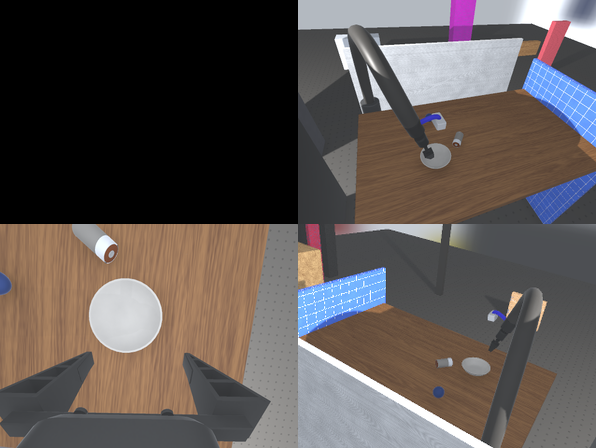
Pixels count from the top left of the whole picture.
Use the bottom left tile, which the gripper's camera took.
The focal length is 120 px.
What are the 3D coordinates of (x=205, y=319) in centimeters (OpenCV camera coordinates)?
(9.8, -2.9, 21.7)

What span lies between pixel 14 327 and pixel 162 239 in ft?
0.994

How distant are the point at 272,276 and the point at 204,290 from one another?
3.492ft

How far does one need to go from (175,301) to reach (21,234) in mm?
284

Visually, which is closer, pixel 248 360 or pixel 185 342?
pixel 185 342

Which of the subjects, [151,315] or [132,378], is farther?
[132,378]

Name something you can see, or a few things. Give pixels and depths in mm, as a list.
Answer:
- bowl [125, 315]: 214 mm
- battery [96, 241]: 178 mm

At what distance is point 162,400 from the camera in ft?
0.756

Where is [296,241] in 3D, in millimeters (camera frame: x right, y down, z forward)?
(1010, -644, 845)

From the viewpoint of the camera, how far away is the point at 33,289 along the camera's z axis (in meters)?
0.217

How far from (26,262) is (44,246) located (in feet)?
0.136

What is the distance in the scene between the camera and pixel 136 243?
208mm

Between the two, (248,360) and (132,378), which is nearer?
(132,378)

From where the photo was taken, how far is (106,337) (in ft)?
0.669

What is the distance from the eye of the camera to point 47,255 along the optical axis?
0.694ft

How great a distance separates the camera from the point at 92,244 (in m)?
0.182

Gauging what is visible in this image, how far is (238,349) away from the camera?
220mm

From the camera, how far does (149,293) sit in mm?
193
